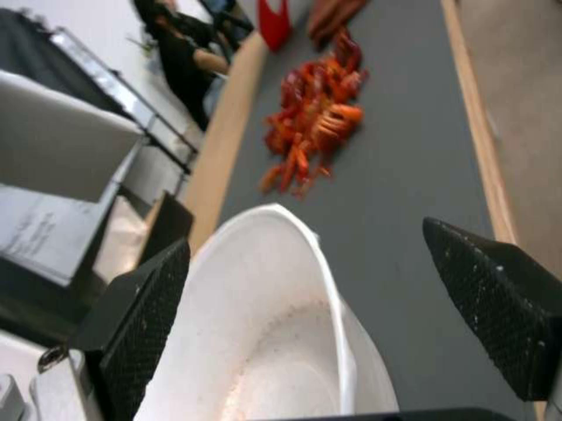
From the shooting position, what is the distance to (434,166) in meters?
0.27

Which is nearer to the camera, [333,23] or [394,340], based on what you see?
[394,340]

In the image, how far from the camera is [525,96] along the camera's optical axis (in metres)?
1.11

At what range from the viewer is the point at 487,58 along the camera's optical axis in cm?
129.2

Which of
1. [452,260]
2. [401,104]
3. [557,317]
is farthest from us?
[401,104]

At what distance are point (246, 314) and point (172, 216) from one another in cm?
41.6

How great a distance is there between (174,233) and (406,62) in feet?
1.70

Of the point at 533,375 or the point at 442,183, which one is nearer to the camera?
the point at 533,375

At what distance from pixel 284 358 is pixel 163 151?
136.33 inches

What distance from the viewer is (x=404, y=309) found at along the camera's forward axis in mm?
228

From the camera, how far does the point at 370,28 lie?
45.9 centimetres

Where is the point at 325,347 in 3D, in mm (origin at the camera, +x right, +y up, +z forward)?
(40, -91, 250)

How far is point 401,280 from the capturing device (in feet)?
0.79

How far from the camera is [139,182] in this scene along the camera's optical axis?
3156mm

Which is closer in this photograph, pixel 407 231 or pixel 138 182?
pixel 407 231

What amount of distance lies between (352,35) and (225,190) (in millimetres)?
354

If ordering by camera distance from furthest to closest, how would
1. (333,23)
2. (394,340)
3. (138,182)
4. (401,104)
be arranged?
(138,182)
(333,23)
(401,104)
(394,340)

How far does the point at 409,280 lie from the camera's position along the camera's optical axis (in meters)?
0.24

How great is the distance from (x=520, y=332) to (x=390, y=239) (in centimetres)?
20.5

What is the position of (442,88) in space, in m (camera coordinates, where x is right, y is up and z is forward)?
(0.178, 0.100, 0.313)

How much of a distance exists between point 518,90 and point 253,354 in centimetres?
138.2

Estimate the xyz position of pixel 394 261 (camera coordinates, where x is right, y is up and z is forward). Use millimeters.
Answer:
(102, -35, 254)

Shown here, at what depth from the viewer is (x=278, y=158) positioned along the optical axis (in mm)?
530
